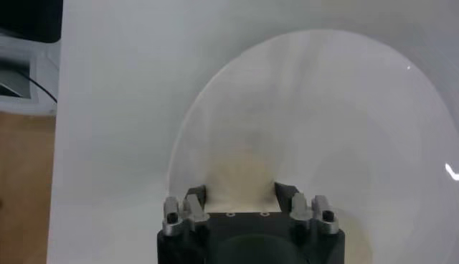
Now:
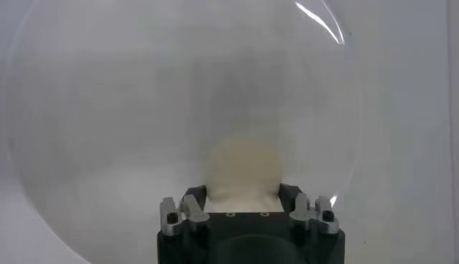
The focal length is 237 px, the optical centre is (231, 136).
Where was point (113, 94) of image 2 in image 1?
[246, 154]
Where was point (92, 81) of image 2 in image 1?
[233, 142]
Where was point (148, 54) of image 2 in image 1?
[281, 125]
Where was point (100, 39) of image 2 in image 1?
[248, 109]
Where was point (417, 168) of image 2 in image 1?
out of view
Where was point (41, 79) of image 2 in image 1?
[200, 137]
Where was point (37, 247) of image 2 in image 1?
out of view
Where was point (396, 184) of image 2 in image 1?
out of view
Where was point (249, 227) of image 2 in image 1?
on the gripper
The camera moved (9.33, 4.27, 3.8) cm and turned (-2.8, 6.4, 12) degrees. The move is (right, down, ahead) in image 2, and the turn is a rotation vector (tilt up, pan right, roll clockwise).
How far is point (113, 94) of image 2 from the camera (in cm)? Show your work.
Match in image 1: (246, 154)
Lens distortion: small
Without the rotation = (246, 154) rotated by (2.8, -6.4, -12) degrees = (222, 142)
Disparity in x = 222 - 113 = 109 px
Pixels from centre = 222 - 231 = -9 px
Depth = (focal length * move right - pixels from centre * move ahead) / disparity = (237 * 9.33 - (-9) * 3.8) / 109 = (2211.21 - (-34.2)) / 109 = 2245.41 / 109 = 20.6 cm
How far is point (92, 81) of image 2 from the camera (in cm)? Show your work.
Match in image 1: (233, 142)
Lens distortion: small
Without the rotation = (233, 142) rotated by (2.8, -6.4, -12) degrees = (207, 133)
Disparity in x = 207 - 92 = 115 px
Pixels from centre = 207 - 231 = -24 px
Depth = (focal length * move right - pixels from centre * move ahead) / disparity = (237 * 9.33 - (-24) * 3.8) / 115 = (2211.21 - (-91.2)) / 115 = 2302.41 / 115 = 20.0 cm
